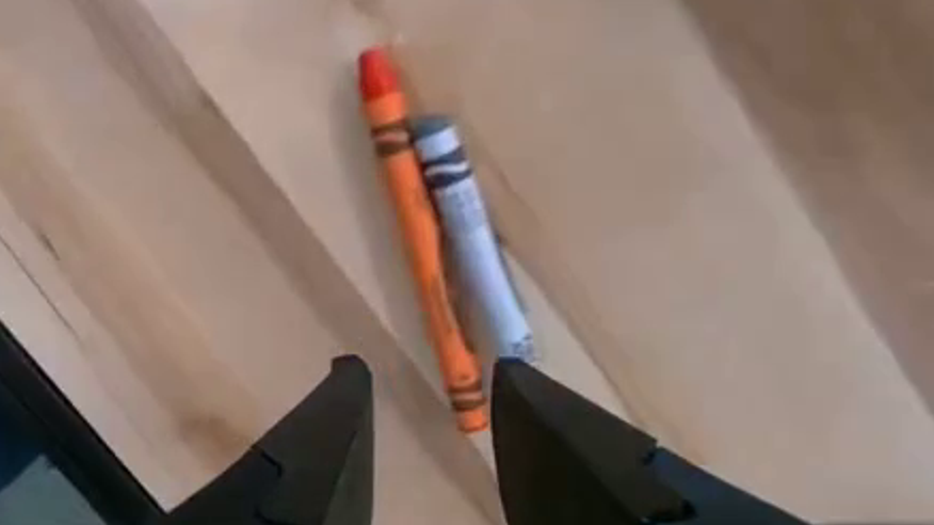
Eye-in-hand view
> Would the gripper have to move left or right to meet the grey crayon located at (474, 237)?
right
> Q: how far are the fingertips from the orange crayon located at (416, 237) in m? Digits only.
0.047
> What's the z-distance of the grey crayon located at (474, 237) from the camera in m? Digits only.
0.146
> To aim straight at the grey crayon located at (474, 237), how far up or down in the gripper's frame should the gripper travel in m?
up 0.011
